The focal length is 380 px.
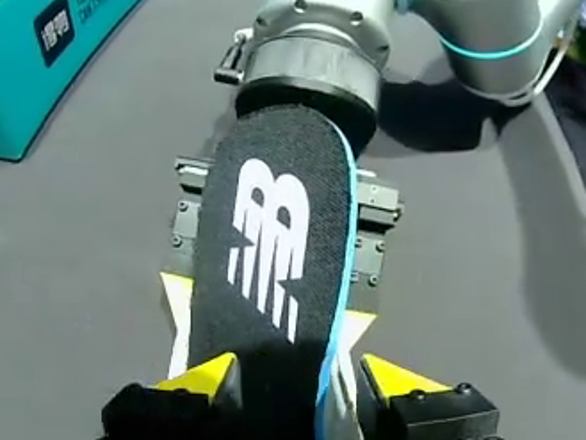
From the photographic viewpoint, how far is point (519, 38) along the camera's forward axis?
226mm

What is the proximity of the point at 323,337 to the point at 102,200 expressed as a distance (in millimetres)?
231

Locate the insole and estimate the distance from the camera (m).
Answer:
[276,241], 0.125 m

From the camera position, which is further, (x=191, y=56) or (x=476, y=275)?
(x=191, y=56)

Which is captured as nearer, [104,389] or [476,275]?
[104,389]

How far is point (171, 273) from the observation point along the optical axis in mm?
198

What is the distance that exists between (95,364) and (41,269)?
85 mm

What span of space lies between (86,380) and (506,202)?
391mm

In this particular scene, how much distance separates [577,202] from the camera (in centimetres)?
35.3

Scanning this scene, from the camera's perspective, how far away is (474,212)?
31.8cm

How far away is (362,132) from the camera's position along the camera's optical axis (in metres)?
0.164

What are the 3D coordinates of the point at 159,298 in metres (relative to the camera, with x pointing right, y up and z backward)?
(-0.091, -0.053, -0.243)

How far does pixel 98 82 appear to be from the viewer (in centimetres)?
33.8

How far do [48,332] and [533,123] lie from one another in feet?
1.849

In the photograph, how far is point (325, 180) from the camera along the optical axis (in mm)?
126

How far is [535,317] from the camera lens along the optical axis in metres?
0.270

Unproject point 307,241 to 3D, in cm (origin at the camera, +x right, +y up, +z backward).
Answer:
(0.5, -0.7, -12.3)

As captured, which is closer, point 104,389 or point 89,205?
point 104,389
